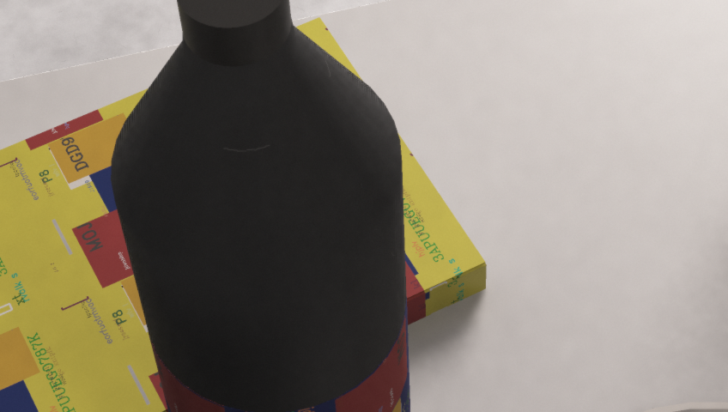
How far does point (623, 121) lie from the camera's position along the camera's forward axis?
84.9 centimetres

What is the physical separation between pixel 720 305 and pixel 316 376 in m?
0.271

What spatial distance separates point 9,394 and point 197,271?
0.826 ft

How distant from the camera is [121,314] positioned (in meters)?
0.775

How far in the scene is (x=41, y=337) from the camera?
2.525 feet

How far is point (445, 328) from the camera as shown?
2.586 feet

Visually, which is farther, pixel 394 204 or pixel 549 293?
pixel 549 293

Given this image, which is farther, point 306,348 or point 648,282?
point 648,282

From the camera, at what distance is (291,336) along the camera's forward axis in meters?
0.555

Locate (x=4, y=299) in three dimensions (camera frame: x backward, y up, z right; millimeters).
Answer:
(-781, -40, -153)

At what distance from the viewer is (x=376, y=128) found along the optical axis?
0.542m

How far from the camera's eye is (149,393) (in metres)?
0.752

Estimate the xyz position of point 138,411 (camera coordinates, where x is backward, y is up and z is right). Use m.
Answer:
(-0.748, -0.084, -0.092)

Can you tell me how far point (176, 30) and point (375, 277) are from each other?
1291mm

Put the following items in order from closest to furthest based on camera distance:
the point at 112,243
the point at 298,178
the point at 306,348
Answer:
the point at 298,178 < the point at 306,348 < the point at 112,243

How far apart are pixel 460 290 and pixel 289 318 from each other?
251mm

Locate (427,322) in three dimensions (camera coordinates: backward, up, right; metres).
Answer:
(-0.790, -0.050, 0.027)

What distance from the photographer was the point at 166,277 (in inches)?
21.35

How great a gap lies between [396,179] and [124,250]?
0.898ft

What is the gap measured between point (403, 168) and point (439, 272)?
57 mm

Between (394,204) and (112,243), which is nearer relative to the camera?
(394,204)

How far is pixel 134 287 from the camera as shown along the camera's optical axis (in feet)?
2.567

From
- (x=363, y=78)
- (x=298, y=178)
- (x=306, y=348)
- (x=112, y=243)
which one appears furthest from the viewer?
(x=363, y=78)
